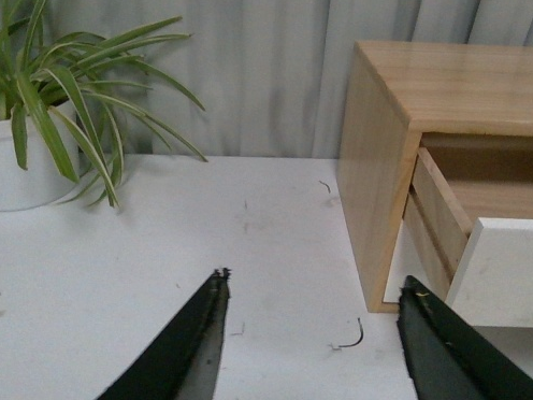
Quick check: fingertips to the drawer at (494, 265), along the approach axis, how far? Roughly is fine.
Answer:
0.10 metres
Which way must you shift to be aligned with the drawer: left or right?
Answer:
Right
